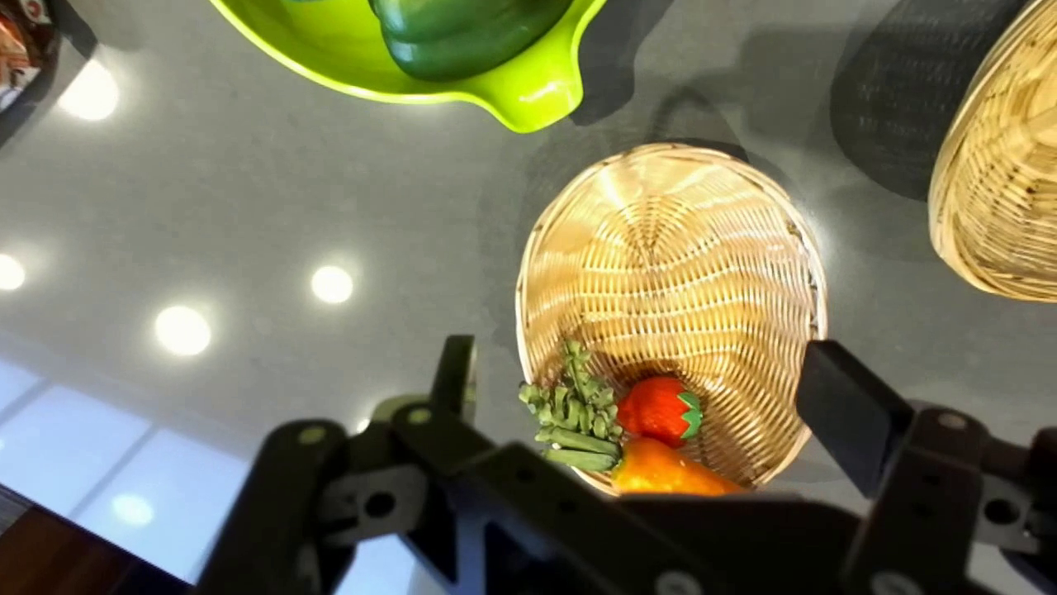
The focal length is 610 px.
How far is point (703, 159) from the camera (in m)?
0.276
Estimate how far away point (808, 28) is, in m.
0.301
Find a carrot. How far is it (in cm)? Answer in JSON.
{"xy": [665, 468], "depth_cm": 33.4}
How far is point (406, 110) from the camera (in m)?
0.333
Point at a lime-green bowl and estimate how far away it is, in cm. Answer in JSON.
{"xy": [529, 95], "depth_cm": 25.0}
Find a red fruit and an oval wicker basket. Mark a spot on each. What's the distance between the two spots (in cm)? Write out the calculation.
Red fruit: at (656, 411), depth ≈ 35.6 cm
Oval wicker basket: at (661, 248), depth ≈ 35.1 cm
Gap in the image plane ≈ 9.6 cm
Depth gap = 35.6 - 35.1 = 0.5 cm
Total distance = √(gap in the image plane² + depth gap²) = √(9.6² + 0.5²) = 9.6 cm
